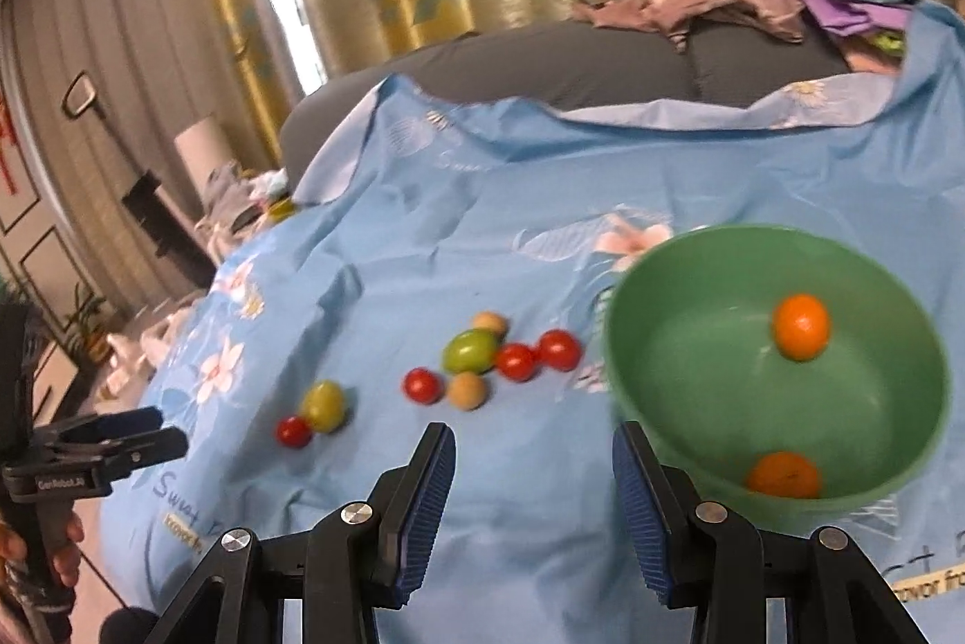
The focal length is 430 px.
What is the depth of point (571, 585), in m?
0.18
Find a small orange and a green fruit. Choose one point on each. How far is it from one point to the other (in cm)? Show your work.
Small orange: at (802, 326), depth: about 24.4 cm
Green fruit: at (472, 351), depth: about 30.9 cm
Difference across the image: about 22.4 cm
Depth difference = 30.9 - 24.4 = 6.5 cm
Total distance = sqrt(difference across the image^2 + depth difference^2) = sqrt(22.4^2 + 6.5^2) = 23.3 cm
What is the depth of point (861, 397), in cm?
22.0
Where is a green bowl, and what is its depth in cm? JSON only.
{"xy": [695, 367], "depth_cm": 27.8}
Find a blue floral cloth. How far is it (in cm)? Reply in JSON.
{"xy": [533, 633], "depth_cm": 17.4}
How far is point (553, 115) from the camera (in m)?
0.58
